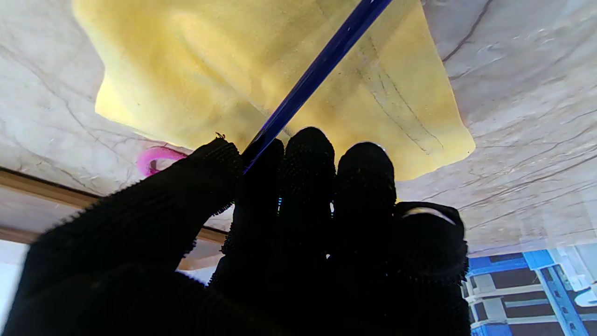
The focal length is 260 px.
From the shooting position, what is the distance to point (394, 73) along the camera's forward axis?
0.098m

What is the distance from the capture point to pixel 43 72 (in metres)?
0.105

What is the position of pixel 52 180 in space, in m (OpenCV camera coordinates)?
(-0.181, 0.003, 0.191)

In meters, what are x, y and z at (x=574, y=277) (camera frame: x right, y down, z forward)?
(0.307, 0.109, 0.270)

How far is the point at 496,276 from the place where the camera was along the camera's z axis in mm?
319

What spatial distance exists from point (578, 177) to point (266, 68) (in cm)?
20.1

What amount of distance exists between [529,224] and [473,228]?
4.3cm

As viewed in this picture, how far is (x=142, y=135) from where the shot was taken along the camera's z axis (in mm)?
138

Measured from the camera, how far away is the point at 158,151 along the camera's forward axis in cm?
14.9

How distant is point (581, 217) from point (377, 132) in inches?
8.77

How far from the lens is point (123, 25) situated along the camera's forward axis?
8.5cm

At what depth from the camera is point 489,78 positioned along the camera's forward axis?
0.097 m

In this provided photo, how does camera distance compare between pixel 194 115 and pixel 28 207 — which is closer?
pixel 194 115

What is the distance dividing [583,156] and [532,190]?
0.136ft

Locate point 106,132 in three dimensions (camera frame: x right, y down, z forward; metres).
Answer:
(-0.101, -0.024, 0.138)

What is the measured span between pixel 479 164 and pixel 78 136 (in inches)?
9.08

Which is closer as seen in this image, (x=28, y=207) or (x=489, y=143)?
(x=489, y=143)

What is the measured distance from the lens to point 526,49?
0.087 meters

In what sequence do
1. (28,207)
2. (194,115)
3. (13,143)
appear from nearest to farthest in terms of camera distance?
1. (194,115)
2. (13,143)
3. (28,207)

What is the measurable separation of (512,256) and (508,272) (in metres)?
0.021

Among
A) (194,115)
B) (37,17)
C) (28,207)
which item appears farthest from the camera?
(28,207)

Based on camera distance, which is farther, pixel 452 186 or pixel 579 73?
pixel 452 186

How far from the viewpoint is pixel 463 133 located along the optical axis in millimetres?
124
